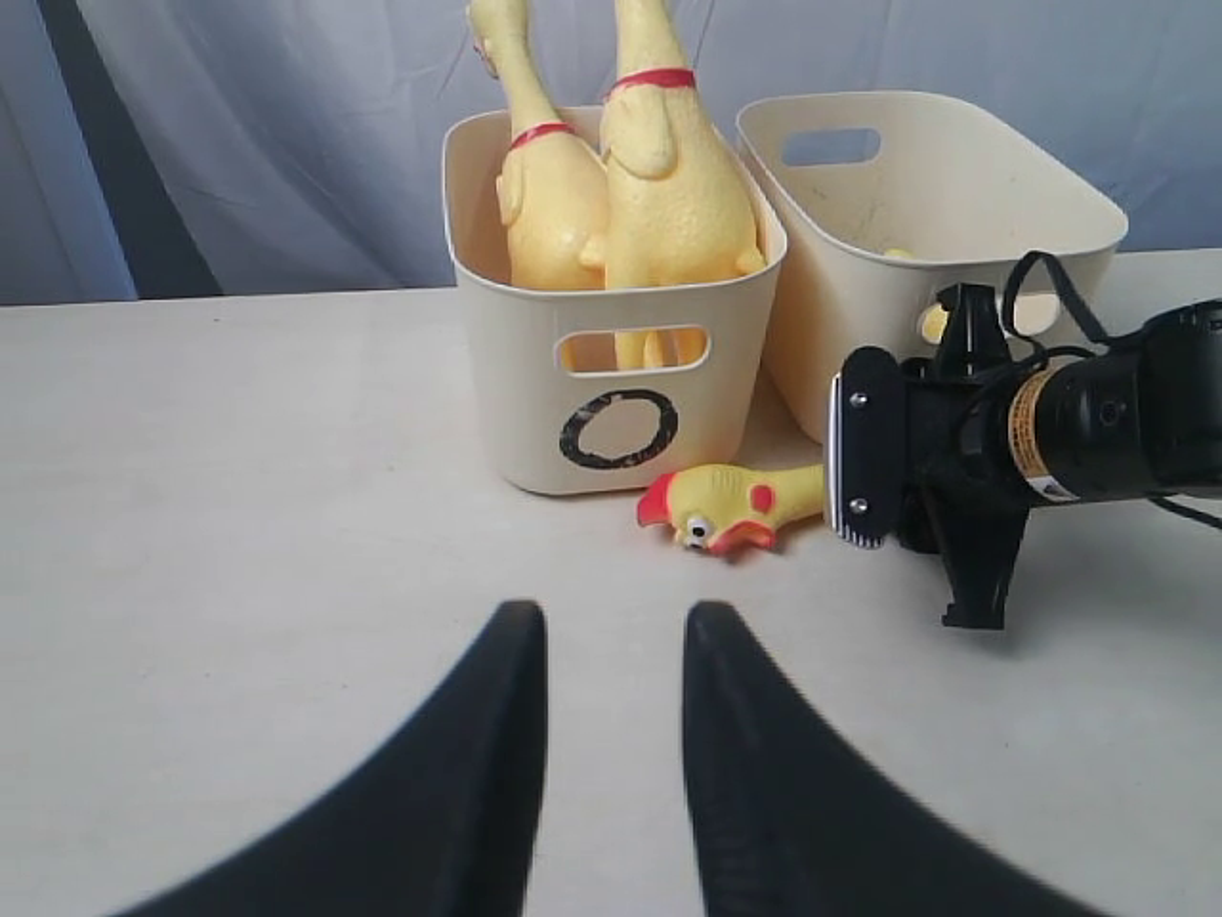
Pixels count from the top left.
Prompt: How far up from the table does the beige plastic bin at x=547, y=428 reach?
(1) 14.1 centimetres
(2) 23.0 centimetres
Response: 1

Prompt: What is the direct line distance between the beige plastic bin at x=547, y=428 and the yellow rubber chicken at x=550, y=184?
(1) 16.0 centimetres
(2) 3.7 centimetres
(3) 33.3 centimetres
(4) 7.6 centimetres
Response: 1

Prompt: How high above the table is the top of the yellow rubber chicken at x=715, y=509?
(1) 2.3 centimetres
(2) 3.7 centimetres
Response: 2

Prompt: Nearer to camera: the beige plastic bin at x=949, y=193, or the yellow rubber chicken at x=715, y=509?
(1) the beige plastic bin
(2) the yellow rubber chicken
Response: 2

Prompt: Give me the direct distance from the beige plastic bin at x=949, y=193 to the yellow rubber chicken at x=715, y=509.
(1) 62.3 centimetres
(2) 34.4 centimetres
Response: 2

